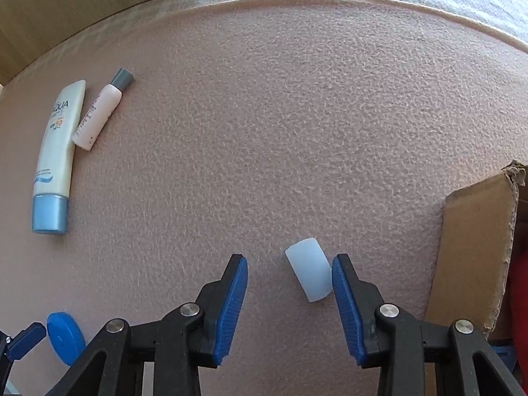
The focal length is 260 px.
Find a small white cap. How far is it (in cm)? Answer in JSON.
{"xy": [307, 258], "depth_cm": 12.3}
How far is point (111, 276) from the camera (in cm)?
14.5
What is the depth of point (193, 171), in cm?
15.1
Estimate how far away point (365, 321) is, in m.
0.070
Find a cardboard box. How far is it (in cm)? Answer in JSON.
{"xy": [487, 219], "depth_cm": 8.4}
